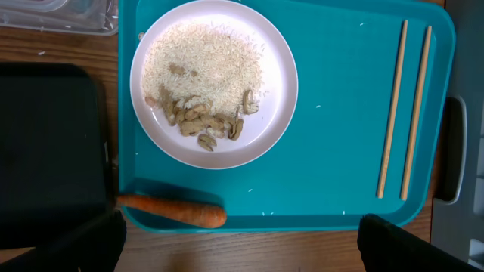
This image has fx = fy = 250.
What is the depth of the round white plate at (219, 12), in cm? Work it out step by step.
True span ≈ 18.5 cm
Edges: (130, 84), (297, 84)
Apparent span = 297 - 130 = 167 px
Depth = focal length * true span / apparent span = 250 * 18.5 / 167 = 27.7 cm
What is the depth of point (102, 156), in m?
0.28
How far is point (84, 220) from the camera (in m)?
0.29
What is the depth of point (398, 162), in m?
0.35
